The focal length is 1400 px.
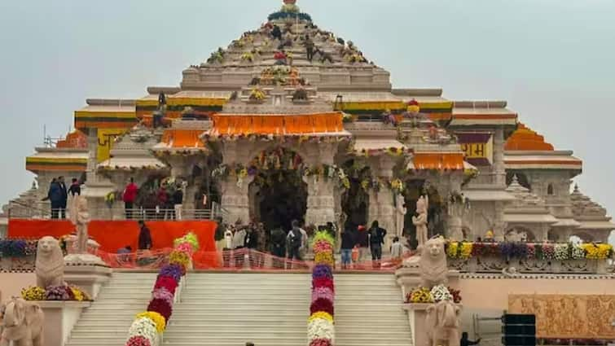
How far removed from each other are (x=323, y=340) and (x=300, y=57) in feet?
123

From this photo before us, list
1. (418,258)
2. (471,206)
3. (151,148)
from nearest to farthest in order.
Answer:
(418,258) → (151,148) → (471,206)

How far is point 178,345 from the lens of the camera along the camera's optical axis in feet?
102

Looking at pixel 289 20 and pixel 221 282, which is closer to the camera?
pixel 221 282

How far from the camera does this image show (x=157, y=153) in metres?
51.6

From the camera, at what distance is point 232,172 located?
153 ft

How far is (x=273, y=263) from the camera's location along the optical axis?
127 feet

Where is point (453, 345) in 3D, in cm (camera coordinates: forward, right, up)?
(2917, 304, -360)

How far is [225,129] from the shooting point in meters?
46.7

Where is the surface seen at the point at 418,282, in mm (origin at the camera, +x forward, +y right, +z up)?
(33812, 2678, -2658)

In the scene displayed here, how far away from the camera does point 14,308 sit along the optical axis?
1133 inches

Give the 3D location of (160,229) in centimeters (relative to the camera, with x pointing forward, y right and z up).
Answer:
(4203, -443, -171)

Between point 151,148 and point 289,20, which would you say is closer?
point 151,148

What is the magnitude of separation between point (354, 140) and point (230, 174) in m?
6.20

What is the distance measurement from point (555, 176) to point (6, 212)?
2986 cm

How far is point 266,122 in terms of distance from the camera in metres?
46.8

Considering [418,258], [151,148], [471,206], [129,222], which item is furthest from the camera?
[471,206]

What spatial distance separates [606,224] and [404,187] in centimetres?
2939

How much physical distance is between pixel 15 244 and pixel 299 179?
13028 millimetres

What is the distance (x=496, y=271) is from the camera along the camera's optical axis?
3756 cm

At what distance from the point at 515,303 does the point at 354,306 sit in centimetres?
553

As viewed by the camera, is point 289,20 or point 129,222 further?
point 289,20

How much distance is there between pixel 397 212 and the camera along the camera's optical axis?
50.2 meters
